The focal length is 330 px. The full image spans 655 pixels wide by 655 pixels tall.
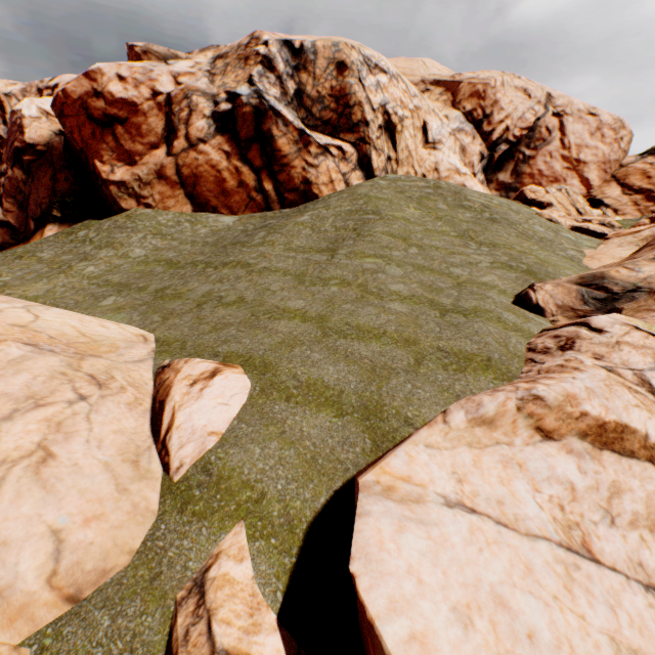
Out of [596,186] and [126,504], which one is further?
[596,186]

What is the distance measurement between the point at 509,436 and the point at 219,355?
782 cm

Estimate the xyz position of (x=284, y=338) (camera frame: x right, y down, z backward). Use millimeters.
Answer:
(-1375, 340, -10352)

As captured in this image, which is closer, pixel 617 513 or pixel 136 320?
pixel 617 513

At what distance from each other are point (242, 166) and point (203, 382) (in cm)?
2368

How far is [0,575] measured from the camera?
4.58m

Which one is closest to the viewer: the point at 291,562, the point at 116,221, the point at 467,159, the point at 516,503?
the point at 291,562

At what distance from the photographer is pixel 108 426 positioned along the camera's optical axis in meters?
7.06

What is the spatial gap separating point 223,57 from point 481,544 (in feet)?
122

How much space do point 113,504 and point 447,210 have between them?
24504 millimetres

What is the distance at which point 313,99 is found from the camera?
27984 millimetres

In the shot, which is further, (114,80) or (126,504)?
(114,80)

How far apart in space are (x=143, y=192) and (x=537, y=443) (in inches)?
1193

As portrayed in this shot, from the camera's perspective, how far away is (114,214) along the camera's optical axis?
27.2 metres

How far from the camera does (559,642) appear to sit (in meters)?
3.68

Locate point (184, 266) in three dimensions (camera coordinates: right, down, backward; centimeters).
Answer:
(-798, -340, -1830)

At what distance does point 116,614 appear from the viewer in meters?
4.35

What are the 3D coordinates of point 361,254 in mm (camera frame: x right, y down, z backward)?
(1706, -3641, -16297)

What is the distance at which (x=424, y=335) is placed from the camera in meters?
10.2

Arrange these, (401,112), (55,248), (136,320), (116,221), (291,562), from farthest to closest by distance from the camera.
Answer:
(401,112), (116,221), (55,248), (136,320), (291,562)

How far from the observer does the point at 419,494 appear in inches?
197

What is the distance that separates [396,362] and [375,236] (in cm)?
1098

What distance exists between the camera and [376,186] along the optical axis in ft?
87.8
